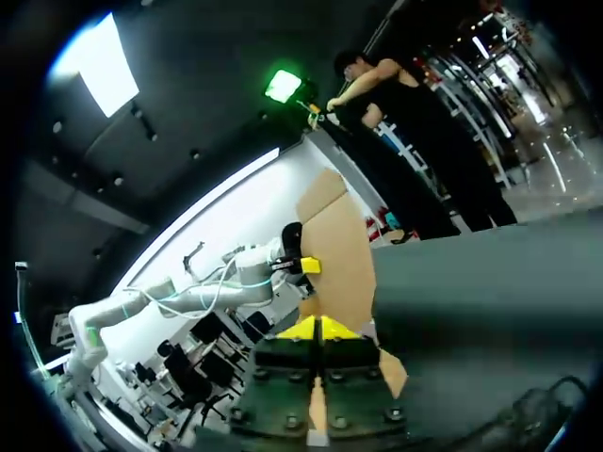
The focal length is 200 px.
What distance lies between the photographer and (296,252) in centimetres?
42.1

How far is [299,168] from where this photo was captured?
3.572 m

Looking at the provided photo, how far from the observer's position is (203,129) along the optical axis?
2306 millimetres

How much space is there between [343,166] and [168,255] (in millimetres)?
3600

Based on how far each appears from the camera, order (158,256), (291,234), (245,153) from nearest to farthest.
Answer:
(291,234) → (158,256) → (245,153)

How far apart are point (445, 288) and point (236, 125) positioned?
3.596 m

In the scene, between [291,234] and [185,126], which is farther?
[185,126]

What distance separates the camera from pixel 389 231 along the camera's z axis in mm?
3308

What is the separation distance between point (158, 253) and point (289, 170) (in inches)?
113.01

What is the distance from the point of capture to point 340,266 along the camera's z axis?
10.46 inches

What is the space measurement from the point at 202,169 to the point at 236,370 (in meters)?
3.401

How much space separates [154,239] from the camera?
2.436m

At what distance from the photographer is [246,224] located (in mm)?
3137

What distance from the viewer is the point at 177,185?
9.439 feet

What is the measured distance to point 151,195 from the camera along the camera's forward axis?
2.433m

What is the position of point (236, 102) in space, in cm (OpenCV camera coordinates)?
(-120.6, -213.2, 228.6)

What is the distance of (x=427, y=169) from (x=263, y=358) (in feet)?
9.604

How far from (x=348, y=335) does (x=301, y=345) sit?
0.024m

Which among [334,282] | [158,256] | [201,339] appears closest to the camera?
[334,282]

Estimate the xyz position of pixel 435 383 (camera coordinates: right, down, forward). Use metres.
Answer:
(0.149, 0.175, 0.161)

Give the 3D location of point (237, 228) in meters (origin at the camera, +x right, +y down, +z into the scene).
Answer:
(-1.273, -0.217, 3.092)

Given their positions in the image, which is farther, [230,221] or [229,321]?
[230,221]
